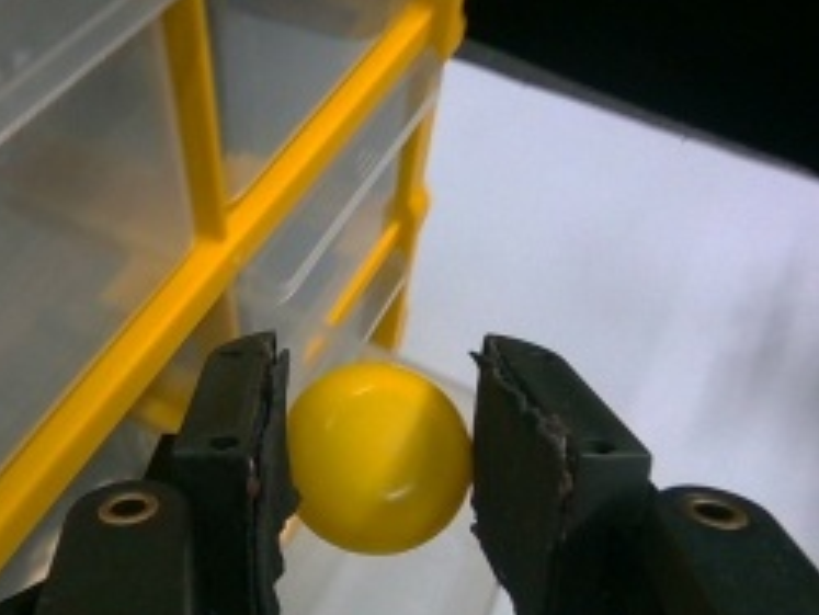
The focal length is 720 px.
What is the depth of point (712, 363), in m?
0.417
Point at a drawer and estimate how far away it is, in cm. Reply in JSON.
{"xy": [294, 24], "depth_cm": 16.3}
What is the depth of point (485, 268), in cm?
45.4
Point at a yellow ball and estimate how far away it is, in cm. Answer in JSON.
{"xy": [376, 432], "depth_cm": 9.0}
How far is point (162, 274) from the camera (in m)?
0.159
